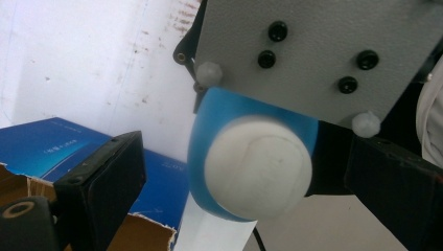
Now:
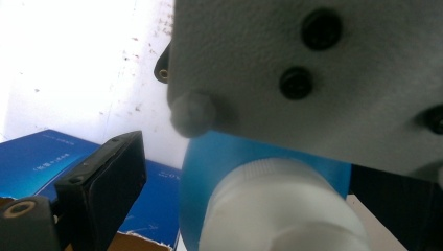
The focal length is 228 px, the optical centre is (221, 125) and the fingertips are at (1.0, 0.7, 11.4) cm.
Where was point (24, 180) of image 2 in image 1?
[35, 160]
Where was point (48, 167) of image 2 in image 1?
[57, 151]
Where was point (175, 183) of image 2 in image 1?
[178, 174]
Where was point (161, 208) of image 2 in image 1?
[165, 195]
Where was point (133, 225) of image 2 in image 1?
[139, 207]
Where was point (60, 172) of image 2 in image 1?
[68, 156]
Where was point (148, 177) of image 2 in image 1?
[150, 171]
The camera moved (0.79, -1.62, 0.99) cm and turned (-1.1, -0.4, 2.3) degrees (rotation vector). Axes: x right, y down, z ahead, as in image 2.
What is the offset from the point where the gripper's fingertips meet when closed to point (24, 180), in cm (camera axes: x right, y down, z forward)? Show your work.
Match in image 1: (35, 160)
Lens distortion: small
With the camera's turn undone = (35, 160) rotated by (1.1, 0.4, -2.3) degrees = (40, 163)
Disparity in y = 163 - 180 = -17 px
Pixels from centre = 163 - 125 = 38 px
Depth = (focal length · move down - pixels from centre · move ahead) / disparity = (228 · (-1.62) - 38 · 0.99) / (-17) = (-369.36 - 37.62) / (-17) = -406.98 / (-17) = 23.9 cm
Right of the camera ≈ -21.0 cm
Down from the camera ≈ 5.8 cm
Offset = (right, down, depth) - fingertips = (-21.0, 5.8, 23.9) - (1.0, 0.7, 11.4) = (-22.0, 5.1, 12.5) cm
Would the fingertips close on that exact spot? no
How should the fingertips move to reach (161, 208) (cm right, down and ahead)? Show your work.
Match in image 1: (165, 195)
Lens distortion: small
With the camera's turn undone = (165, 195) rotated by (1.1, 0.4, -2.3) degrees = (170, 192)
Disparity in y = 192 - 208 = -16 px
Pixels from centre = 192 - 125 = 67 px
Depth = (focal length · move down - pixels from centre · move ahead) / disparity = (228 · (-1.62) - 67 · 0.99) / (-16) = (-369.36 - 66.33) / (-16) = -435.69 / (-16) = 27.2 cm
Right of the camera ≈ -7.3 cm
Down from the camera ≈ 10.0 cm
Offset = (right, down, depth) - fingertips = (-7.3, 10.0, 27.2) - (1.0, 0.7, 11.4) = (-8.3, 9.3, 15.8) cm
Would the fingertips close on that exact spot? no
